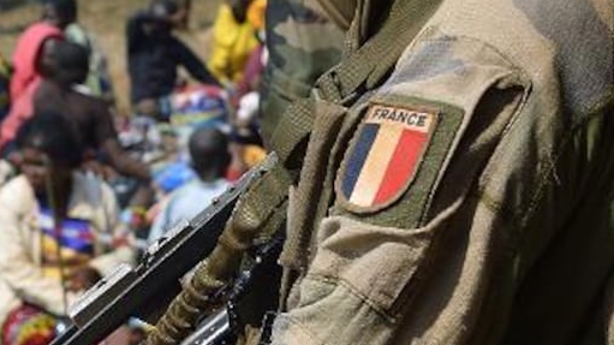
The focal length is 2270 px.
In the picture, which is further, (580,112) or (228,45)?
(228,45)

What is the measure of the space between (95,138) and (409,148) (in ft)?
26.7

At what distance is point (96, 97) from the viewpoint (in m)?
10.4

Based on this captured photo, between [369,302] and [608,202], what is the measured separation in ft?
0.82

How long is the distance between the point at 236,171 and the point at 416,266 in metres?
7.26

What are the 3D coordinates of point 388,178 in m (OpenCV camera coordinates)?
(0.07, 0.01, 2.05)

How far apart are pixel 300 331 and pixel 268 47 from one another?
1795mm

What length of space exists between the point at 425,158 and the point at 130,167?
26.4 feet

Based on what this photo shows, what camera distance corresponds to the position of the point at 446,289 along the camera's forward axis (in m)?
2.06

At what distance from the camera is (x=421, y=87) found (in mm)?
2064

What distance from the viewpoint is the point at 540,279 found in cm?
216

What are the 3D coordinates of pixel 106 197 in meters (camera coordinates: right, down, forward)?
(-0.74, 0.09, 8.39)

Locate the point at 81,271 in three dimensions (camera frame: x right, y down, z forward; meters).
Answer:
(-0.80, 0.35, 7.98)

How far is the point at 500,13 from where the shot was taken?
208cm

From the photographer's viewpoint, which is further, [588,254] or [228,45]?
[228,45]

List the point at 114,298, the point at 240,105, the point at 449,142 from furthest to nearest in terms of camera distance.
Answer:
the point at 240,105 → the point at 114,298 → the point at 449,142

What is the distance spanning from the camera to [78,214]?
26.9 feet

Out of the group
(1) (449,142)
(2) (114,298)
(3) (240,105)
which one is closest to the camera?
(1) (449,142)

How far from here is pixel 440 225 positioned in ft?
6.65

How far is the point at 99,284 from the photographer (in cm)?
264

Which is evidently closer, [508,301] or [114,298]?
[508,301]

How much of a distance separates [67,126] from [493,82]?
6252 mm

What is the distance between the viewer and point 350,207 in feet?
6.80
